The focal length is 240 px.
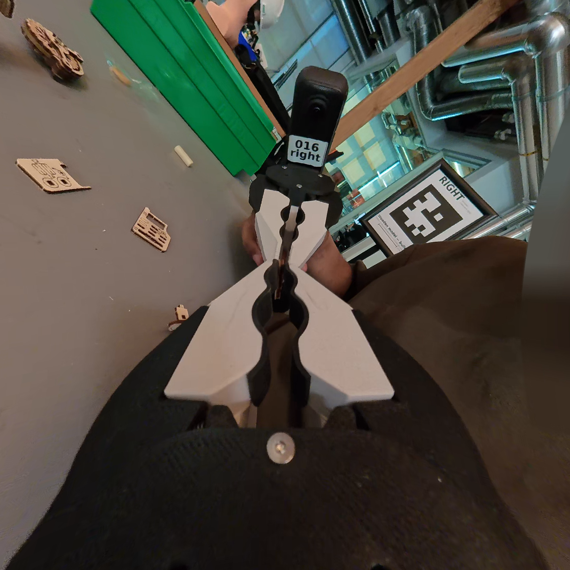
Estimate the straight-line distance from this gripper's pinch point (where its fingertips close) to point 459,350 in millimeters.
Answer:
196

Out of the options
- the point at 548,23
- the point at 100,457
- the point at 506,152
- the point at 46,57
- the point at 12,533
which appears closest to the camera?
the point at 100,457

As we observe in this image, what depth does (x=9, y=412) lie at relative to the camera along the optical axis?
0.090m

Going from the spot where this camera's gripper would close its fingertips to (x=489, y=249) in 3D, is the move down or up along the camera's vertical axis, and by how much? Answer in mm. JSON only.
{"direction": "up", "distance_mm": 31}

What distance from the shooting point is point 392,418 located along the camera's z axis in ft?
0.195

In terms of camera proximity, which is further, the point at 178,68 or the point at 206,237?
the point at 178,68

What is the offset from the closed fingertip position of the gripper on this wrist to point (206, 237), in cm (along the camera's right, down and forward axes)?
(-8.8, -3.9, 11.4)

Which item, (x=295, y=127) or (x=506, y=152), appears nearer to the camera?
(x=295, y=127)

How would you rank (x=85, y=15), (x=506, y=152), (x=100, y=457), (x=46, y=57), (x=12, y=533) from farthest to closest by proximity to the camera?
1. (x=506, y=152)
2. (x=85, y=15)
3. (x=46, y=57)
4. (x=12, y=533)
5. (x=100, y=457)

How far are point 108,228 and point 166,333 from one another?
8.5 centimetres

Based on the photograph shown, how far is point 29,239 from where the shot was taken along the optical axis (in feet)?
0.411

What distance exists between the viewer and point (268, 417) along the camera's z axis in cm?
20.2

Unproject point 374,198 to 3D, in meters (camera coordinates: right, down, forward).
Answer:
(1.497, -1.447, 3.999)

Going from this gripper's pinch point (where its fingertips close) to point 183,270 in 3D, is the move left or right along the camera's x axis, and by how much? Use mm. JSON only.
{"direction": "left", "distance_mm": 89}

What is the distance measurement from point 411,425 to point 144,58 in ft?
1.698

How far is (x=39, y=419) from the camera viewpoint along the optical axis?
0.096 metres

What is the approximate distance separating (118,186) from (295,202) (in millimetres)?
155

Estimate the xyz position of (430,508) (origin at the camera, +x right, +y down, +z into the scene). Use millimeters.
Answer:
(26, 40, 42)

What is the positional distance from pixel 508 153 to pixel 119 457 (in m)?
3.753

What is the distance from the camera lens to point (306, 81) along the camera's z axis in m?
0.194

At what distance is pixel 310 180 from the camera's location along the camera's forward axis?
24.8cm

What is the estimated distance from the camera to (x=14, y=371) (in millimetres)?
97

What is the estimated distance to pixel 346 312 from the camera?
93mm

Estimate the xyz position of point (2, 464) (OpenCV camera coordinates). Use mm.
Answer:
(-98, 62, 83)

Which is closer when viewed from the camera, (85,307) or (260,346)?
(260,346)

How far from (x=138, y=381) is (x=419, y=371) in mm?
81

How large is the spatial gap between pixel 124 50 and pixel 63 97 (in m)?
0.237
